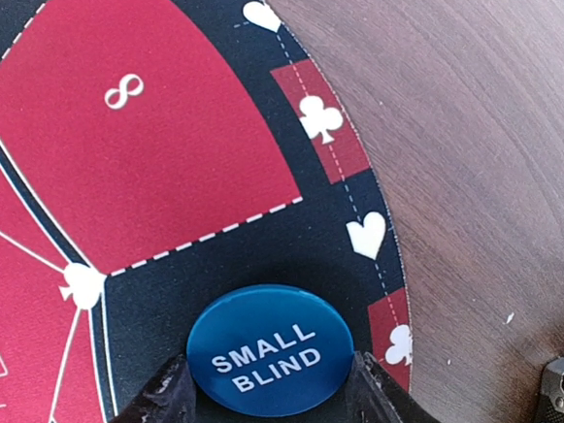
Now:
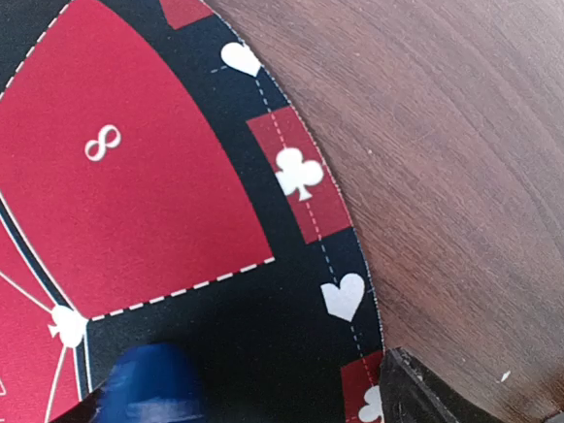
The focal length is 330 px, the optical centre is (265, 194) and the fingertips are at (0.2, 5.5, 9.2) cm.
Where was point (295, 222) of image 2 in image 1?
[320, 163]
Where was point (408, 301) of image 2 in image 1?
[422, 240]
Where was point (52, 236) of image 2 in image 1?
[67, 188]
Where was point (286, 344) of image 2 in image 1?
[316, 285]
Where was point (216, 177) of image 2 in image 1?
[243, 121]
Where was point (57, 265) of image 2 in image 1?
[72, 219]
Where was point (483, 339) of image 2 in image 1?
[489, 279]
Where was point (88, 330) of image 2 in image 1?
[107, 287]
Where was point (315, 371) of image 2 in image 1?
[344, 311]
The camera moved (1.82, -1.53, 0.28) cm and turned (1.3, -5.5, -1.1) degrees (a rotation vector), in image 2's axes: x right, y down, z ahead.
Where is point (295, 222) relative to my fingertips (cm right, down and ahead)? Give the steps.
In image 1: (320, 163)
Lens distortion: small
Corrected for the turn = (320, 163) rotated by (-1.3, 5.5, 1.1) degrees = (354, 171)
Disparity in x = 354 − 295 = 59 px
Pixels from centre = 354 − 265 = 89 px
Depth = (focal length × move right − pixels from centre × move ahead) / disparity = (330 × 1.82 − 89 × 0.28) / 59 = (600.6 − 24.92) / 59 = 575.68 / 59 = 9.8 cm
Right of the camera = (x − centre x) × depth / focal length = (295 − 265) × 9.8 / 330 = 0.9 cm
Down from the camera = (y − centre y) × depth / focal length = (222 − 194) × 9.8 / 330 = 0.8 cm
Offset = (right, down, depth) − fingertips = (0.9, 0.8, 9.8) − (0.2, 5.5, 9.2) = (0.7, -4.7, 0.6) cm
Between the fingers? no
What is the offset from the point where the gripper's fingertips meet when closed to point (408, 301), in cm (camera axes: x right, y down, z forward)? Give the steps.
In image 1: (422, 240)
Lens distortion: noticeable, but triangulation still works here
Corrected for the turn = (422, 240) rotated by (-1.3, 5.5, 1.1) degrees = (462, 254)
Disparity in x = 462 − 408 = 54 px
Pixels from centre = 462 − 265 = 197 px
Depth = (focal length × move right − pixels from centre × move ahead) / disparity = (330 × 1.82 − 197 × 0.28) / 54 = (600.6 − 55.16) / 54 = 545.44 / 54 = 10.1 cm
Right of the camera ≈ 4.8 cm
Down from the camera ≈ 3.6 cm
Offset = (right, down, depth) − fingertips = (4.8, 3.6, 10.1) − (0.2, 5.5, 9.2) = (4.6, -1.9, 0.9) cm
Between the fingers? no
